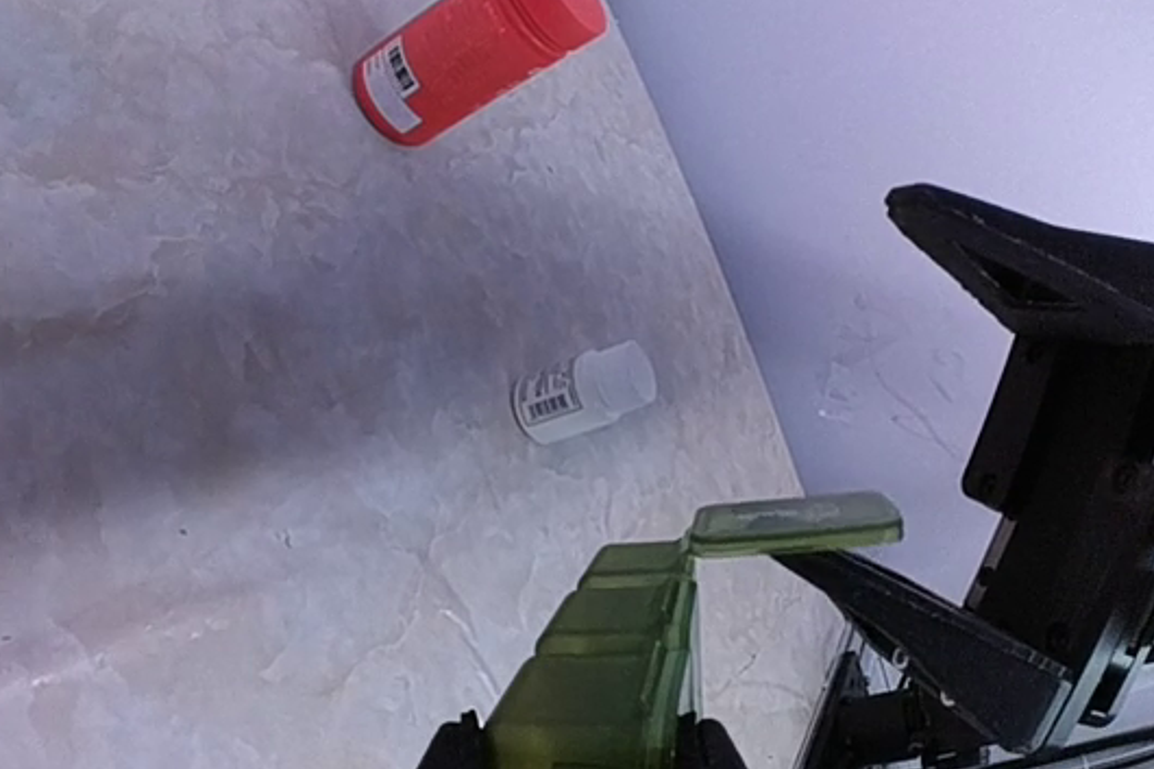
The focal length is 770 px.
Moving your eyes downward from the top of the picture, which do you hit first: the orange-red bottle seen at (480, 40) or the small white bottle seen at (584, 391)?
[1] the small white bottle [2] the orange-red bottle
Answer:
2
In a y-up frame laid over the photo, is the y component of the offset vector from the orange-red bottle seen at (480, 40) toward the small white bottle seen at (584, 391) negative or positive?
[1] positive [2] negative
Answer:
2
